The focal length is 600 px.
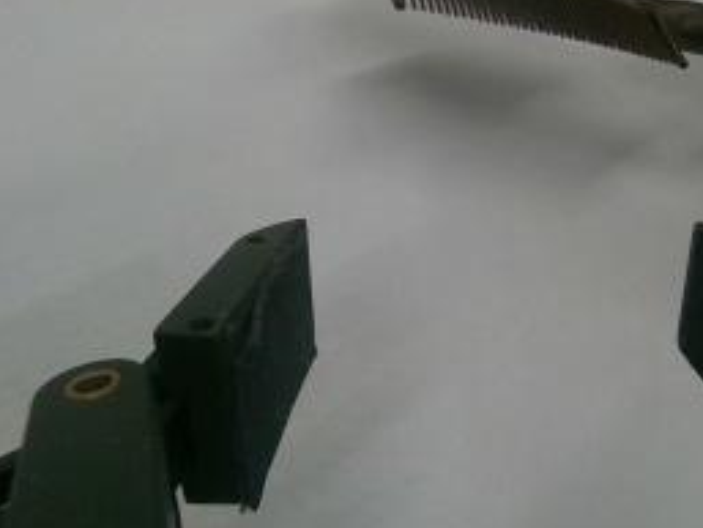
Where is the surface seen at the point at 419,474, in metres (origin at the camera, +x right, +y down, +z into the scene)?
(0.018, 0.055, 0.155)

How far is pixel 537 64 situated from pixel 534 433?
0.17 metres

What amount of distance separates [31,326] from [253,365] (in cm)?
9.7

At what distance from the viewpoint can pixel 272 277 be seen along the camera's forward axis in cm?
8.6

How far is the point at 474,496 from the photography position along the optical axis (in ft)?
0.51

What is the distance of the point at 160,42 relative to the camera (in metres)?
0.21

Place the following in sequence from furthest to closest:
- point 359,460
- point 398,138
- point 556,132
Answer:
point 556,132 > point 398,138 > point 359,460

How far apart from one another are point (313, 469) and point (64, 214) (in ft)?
0.31

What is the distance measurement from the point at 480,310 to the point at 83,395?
0.13m

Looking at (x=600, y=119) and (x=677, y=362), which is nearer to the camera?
(x=677, y=362)

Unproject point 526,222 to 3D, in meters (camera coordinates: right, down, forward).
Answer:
(0.064, -0.015, 0.211)

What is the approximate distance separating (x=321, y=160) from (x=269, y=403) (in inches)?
5.13

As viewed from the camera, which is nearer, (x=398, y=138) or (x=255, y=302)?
(x=255, y=302)

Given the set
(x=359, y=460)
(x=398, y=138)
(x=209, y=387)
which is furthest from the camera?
(x=398, y=138)

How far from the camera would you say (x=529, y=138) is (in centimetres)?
23.6

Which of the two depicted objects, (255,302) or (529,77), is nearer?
(255,302)

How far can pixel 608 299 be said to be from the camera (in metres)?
0.20

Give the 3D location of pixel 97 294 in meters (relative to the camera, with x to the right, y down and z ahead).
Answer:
(-0.063, 0.008, 0.161)

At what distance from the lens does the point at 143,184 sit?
0.18m

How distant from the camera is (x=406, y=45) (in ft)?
0.81

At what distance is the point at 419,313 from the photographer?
180 millimetres

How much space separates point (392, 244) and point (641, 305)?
95mm

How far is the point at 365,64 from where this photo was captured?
23.3cm
